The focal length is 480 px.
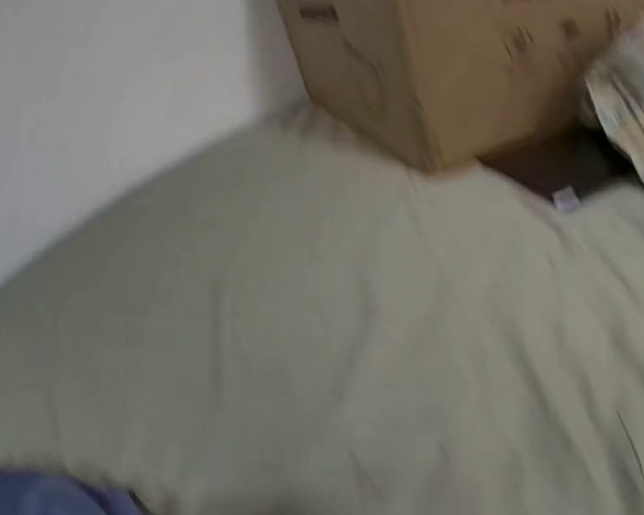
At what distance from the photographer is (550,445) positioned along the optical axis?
0.792 feet

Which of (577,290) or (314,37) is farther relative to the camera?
(314,37)

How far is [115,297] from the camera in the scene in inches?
21.89

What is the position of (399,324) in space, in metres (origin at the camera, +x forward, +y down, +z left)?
(0.359, 0.051, -0.059)

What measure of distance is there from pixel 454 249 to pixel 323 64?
409mm

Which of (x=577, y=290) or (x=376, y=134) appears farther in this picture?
(x=376, y=134)

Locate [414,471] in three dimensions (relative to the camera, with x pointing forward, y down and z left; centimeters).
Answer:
(26.3, 12.8, -5.3)

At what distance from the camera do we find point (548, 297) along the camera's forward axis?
330 mm

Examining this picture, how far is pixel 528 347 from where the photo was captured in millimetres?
302

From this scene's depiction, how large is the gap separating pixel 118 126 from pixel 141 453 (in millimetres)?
673

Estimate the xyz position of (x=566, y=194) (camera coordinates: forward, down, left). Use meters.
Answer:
(0.420, -0.070, -0.230)

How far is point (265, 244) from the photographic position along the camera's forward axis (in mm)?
517

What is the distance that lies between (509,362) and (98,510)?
0.321 metres

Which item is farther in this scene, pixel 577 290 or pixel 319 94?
pixel 319 94

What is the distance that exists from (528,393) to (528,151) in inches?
12.83

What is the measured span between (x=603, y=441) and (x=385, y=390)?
15.0 centimetres

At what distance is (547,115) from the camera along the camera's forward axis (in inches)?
20.56

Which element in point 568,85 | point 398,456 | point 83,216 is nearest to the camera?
point 398,456

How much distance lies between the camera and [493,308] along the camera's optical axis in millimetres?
340

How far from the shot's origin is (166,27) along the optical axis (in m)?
0.793

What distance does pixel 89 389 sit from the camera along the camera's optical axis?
17.39 inches

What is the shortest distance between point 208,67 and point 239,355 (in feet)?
2.070

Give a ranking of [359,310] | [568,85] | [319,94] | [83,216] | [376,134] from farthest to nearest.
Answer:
[83,216]
[319,94]
[376,134]
[568,85]
[359,310]
